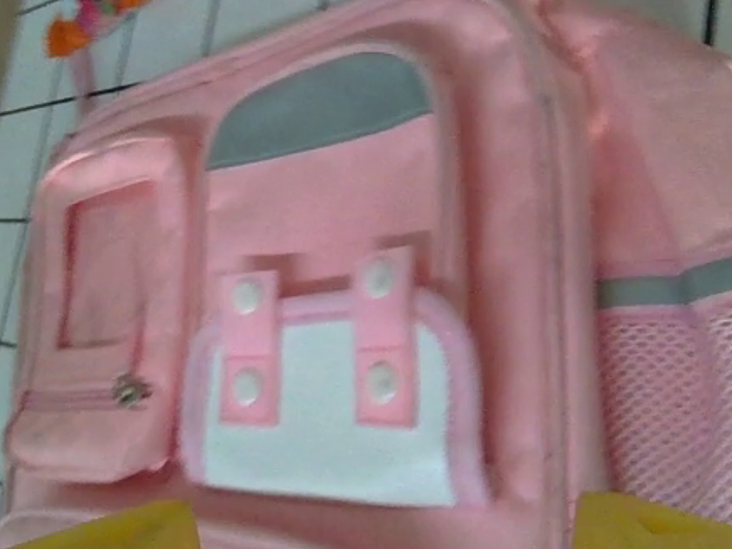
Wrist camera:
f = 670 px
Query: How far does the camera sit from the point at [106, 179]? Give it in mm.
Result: About 318 millimetres from the camera.
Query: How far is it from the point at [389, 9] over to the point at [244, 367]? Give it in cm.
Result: Just about 14.1 centimetres.
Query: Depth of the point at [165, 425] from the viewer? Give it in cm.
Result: It's about 25.7 centimetres away.
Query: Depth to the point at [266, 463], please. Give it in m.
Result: About 0.228 metres.
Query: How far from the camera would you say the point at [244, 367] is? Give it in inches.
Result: Roughly 9.4 inches.
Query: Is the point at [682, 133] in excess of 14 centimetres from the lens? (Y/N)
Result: Y
